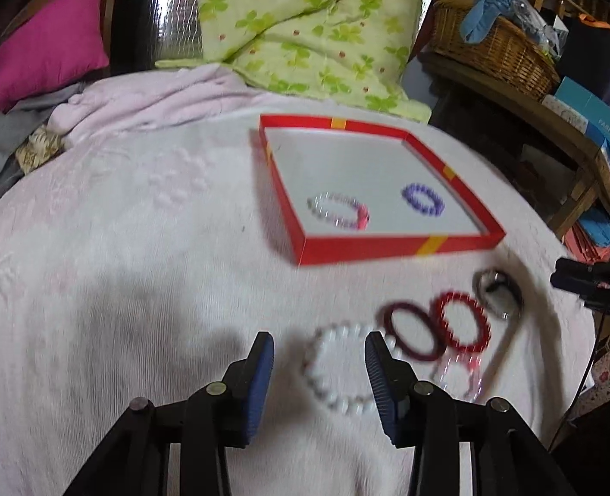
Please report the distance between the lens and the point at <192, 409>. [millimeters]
Roughly 62 mm
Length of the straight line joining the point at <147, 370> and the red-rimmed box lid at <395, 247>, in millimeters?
Roughly 207 mm
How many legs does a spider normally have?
Eight legs.
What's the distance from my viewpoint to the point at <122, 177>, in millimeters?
Roughly 253 mm
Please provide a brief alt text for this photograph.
Several bracelets lie on a pale cloth surface and inside a shallow red-edged tray, with a robotic gripper in the foreground.
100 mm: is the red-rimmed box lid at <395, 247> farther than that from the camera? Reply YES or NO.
YES
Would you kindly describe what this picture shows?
The picture shows a black two-fingered gripper above a pale fabric surface on which assorted bracelets are scattered near a shallow white tray with a red border, with a leaf-patterned green textile and a wicker basket in the background.
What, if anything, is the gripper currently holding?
Nothing; its fingers are open.
